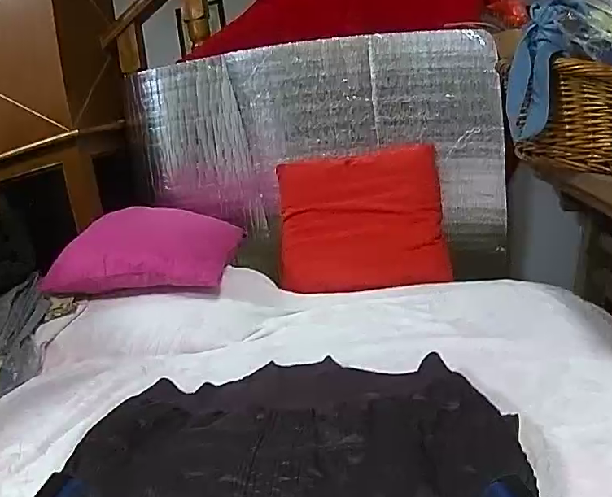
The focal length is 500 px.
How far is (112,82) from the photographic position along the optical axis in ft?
4.583

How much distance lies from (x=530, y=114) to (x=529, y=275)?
646mm

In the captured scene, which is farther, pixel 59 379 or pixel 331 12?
pixel 331 12

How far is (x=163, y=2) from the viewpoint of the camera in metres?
1.352

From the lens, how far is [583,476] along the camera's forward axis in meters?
0.464

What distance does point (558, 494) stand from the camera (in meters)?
0.445

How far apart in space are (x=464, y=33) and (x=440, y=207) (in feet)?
1.500

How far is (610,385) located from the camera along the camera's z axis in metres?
0.615

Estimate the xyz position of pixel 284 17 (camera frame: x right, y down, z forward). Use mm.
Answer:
(-49, -626, 1244)

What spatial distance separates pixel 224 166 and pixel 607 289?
44.23 inches

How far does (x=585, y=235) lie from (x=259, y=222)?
93.9 centimetres

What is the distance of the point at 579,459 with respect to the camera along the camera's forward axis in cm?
49.2

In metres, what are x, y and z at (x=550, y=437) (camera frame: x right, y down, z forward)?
(0.310, 0.222, 0.537)

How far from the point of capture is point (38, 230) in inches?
48.18

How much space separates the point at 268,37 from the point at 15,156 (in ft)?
2.476

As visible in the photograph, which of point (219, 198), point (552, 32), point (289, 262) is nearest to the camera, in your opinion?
point (552, 32)

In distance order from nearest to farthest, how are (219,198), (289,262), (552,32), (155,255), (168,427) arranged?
(168,427), (552,32), (155,255), (289,262), (219,198)

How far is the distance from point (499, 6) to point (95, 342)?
112.0 centimetres

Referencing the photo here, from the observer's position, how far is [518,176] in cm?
130.2

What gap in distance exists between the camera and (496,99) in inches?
46.88

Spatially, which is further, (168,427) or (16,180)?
(16,180)

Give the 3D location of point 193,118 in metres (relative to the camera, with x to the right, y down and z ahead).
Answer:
(-0.307, -0.371, 1.344)

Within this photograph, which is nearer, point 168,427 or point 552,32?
point 168,427
